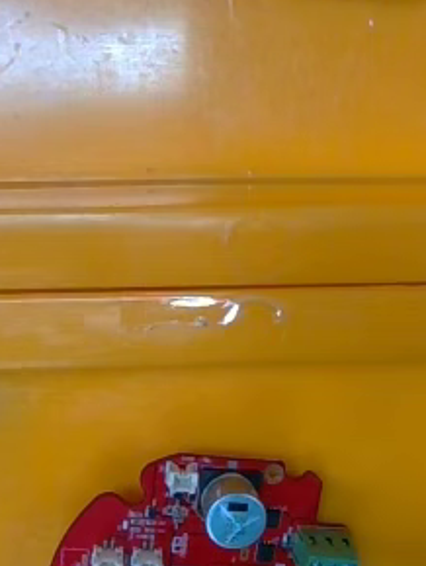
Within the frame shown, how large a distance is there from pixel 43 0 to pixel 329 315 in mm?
116

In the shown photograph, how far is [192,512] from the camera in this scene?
0.688 feet

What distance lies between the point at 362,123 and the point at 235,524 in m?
0.111

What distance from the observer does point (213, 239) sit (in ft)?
0.485

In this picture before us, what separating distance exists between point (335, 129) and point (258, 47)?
28mm

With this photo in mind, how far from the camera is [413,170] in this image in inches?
8.21

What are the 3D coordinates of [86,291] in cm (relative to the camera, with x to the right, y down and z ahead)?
(-2.4, 0.2, 15.1)

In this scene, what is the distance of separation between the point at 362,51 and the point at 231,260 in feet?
0.287

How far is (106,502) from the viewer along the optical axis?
0.209 m

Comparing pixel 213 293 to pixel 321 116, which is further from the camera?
pixel 321 116

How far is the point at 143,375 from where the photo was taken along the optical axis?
217mm

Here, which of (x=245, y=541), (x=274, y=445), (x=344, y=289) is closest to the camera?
(x=344, y=289)

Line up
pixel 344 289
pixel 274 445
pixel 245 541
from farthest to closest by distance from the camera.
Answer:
pixel 274 445
pixel 245 541
pixel 344 289

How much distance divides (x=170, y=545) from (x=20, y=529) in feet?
0.152

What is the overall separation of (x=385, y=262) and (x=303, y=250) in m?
0.016

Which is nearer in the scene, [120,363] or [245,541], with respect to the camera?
[120,363]

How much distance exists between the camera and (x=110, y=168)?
21.2 centimetres

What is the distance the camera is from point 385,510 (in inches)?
8.64

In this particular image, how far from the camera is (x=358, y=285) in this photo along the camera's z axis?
5.83 inches

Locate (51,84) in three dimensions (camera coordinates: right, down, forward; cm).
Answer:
(-4.1, -5.0, 21.0)

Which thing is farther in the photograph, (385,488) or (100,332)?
(385,488)

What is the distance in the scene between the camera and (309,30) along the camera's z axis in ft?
0.675

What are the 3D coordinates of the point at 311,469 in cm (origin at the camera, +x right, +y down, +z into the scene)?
(2.9, 5.5, 21.8)
